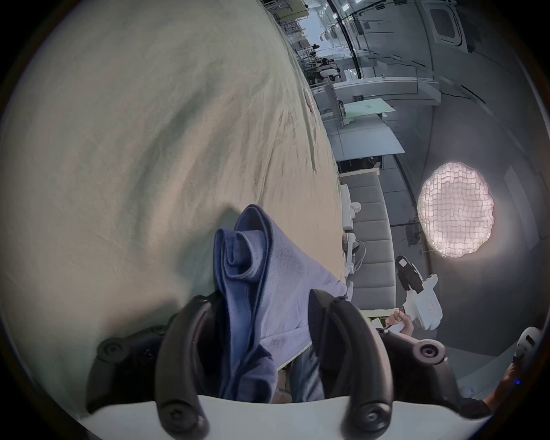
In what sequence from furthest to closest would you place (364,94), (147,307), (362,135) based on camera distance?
1. (364,94)
2. (362,135)
3. (147,307)

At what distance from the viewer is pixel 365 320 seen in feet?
0.20

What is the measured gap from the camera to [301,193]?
327 mm

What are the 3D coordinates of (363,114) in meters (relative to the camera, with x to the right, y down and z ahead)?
(2.130, -2.566, 3.021)

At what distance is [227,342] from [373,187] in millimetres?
1417

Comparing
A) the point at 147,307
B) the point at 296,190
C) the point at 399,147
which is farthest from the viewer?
the point at 399,147

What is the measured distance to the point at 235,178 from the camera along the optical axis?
0.483 ft

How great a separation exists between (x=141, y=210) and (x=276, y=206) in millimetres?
169

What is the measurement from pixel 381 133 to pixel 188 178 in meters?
4.01

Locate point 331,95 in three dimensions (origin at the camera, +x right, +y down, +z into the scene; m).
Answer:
(1.087, -2.416, 2.422)

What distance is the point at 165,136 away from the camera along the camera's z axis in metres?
0.08

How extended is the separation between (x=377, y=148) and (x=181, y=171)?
3.50 m

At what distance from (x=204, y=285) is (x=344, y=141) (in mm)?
3837

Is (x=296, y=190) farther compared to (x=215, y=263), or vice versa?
(x=296, y=190)

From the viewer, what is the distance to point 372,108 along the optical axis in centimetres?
299.4

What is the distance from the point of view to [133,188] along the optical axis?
2.59 inches

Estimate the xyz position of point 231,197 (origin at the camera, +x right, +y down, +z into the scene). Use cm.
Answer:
(-3.9, -2.1, 14.0)

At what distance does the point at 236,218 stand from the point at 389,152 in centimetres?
336.3

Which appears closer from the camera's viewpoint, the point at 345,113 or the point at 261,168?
the point at 261,168

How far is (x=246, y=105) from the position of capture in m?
0.17

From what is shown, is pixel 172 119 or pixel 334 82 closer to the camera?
pixel 172 119

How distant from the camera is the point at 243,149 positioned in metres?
0.16

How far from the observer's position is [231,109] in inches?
5.73
